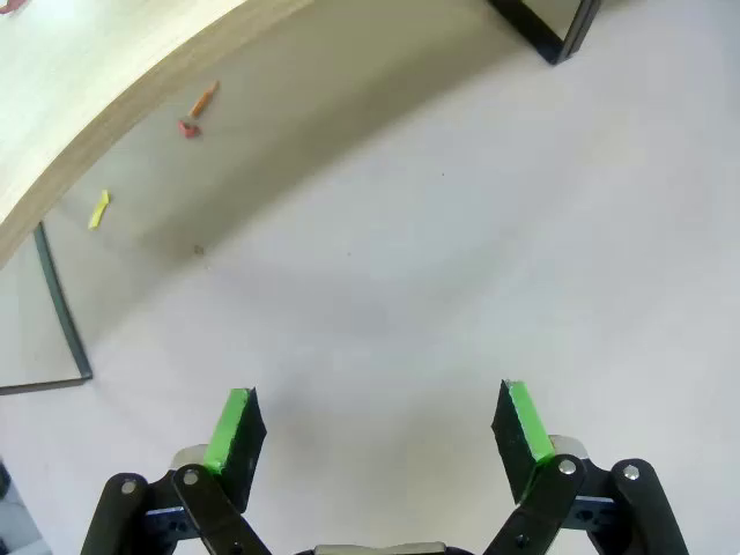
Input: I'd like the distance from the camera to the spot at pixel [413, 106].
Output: approximately 24.5 cm
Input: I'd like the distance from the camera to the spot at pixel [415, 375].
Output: approximately 23.2 cm
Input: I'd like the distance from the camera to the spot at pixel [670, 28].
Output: approximately 22.7 cm
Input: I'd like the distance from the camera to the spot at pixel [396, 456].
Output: approximately 22.9 cm
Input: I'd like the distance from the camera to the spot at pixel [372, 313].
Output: approximately 23.8 cm
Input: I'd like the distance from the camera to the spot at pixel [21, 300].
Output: approximately 27.5 cm
